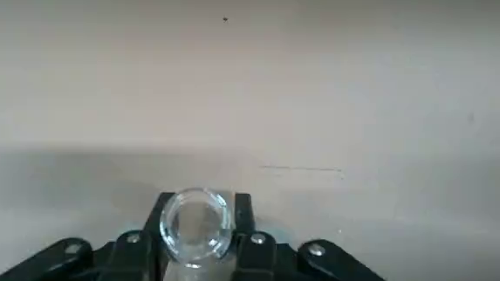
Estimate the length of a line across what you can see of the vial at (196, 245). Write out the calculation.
Real size ~ 2.3 cm
Opposite edges: (166, 246), (230, 244)
Apparent size = sqrt((230 - 166)**2 + (246 - 244)**2) = 64 px
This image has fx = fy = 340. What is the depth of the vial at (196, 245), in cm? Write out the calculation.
Depth = focal length * real size / apparent size = 340 * 2.3 / 64 = 12.2 cm
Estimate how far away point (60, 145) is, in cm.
20.7
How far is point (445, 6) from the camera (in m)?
0.249
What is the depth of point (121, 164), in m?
0.199
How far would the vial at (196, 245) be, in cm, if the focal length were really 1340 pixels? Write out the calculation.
Depth = focal length * real size / apparent size = 1340 * 2.3 / 64 = 48.2 cm
